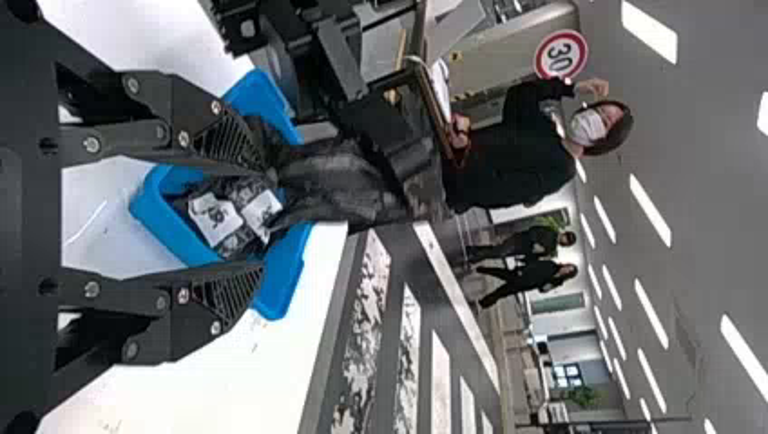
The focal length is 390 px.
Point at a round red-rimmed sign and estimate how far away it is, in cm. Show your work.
Pixel: (560, 56)
Endpoints: (537, 51), (586, 57)
Apparent size = √((586 − 537)² + (57 − 51)²) = 49 px
Physical size ≈ 41.6 cm
Distance from the camera = focal length × physical size ÷ apparent size = 390 × 41.6 ÷ 49 = 331.1 cm
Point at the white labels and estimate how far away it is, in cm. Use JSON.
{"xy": [214, 217], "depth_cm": 48.3}
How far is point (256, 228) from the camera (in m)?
0.546
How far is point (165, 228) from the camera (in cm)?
39.4
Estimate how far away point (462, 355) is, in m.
4.792
